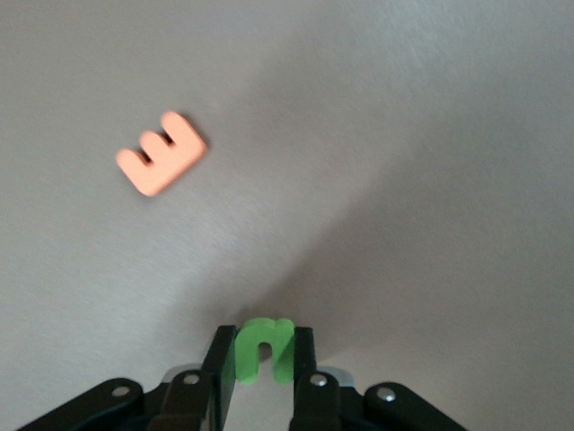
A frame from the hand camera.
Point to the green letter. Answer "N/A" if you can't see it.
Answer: <248, 351>
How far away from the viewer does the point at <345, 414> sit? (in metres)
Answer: Looks like 0.108 m.
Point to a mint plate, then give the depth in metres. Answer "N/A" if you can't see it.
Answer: N/A
